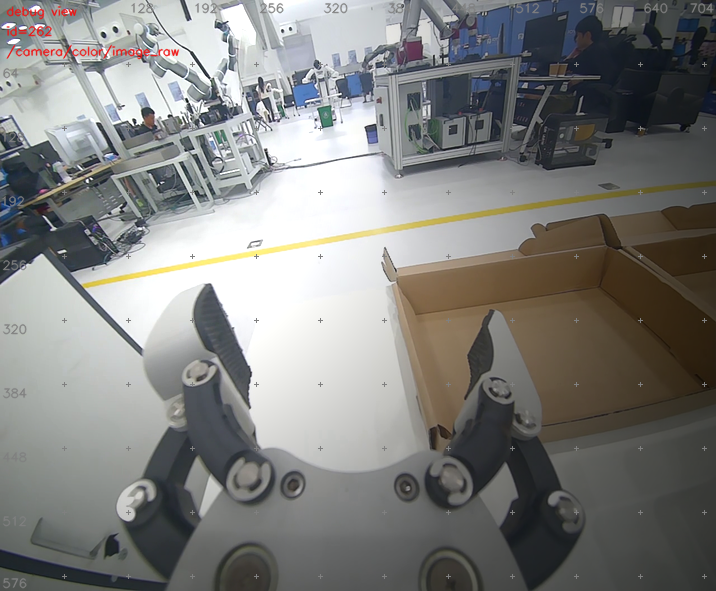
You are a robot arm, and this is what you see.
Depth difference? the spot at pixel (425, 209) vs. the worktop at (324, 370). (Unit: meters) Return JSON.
{"result_m": 1.86}
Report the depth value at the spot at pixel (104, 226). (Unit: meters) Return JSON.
{"result_m": 3.27}
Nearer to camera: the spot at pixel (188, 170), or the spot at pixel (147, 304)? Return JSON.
{"result": "spot at pixel (147, 304)"}
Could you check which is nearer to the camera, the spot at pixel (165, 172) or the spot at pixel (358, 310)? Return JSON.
{"result": "spot at pixel (358, 310)"}
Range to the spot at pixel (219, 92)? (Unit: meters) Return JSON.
{"result_m": 3.28}
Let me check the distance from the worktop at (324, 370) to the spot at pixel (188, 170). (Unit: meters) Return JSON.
{"result_m": 3.93}
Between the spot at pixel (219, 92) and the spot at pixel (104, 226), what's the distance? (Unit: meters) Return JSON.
{"result_m": 2.27}
